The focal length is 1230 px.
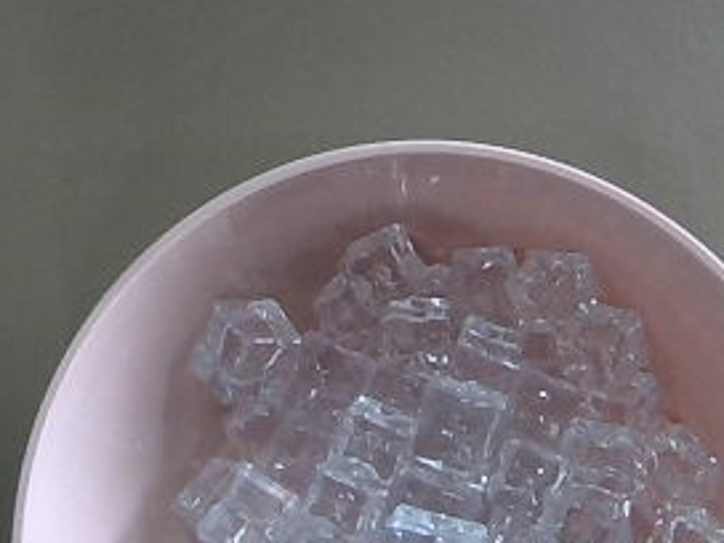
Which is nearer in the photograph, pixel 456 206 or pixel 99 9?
pixel 456 206

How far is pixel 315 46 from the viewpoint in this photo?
0.402m

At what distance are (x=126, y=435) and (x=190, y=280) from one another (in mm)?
52

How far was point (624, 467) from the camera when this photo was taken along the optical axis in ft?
1.173

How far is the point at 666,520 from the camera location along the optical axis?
14.00 inches

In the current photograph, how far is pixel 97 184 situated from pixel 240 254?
0.291ft

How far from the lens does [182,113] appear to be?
40.5cm

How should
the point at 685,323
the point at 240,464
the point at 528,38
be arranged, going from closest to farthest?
the point at 685,323 < the point at 240,464 < the point at 528,38

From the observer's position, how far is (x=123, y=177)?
40.7cm

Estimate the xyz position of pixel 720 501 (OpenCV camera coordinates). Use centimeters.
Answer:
(10.1, 6.4, 35.8)

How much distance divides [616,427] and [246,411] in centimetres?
10.7

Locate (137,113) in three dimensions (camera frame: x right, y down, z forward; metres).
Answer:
(-0.075, -0.053, 0.406)

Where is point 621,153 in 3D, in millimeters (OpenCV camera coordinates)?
(84, -38, 397)

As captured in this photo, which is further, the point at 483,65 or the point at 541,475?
the point at 483,65

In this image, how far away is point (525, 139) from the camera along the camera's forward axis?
398mm

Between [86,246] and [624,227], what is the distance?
18.3 centimetres

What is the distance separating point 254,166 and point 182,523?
0.374ft

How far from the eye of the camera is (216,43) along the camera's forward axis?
1.325 ft

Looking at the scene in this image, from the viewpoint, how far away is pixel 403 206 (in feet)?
1.130

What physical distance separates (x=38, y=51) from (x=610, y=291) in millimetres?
203

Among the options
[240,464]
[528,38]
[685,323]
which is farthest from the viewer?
[528,38]

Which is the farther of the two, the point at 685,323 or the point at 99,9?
the point at 99,9

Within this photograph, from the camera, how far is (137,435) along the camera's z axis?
0.360 m
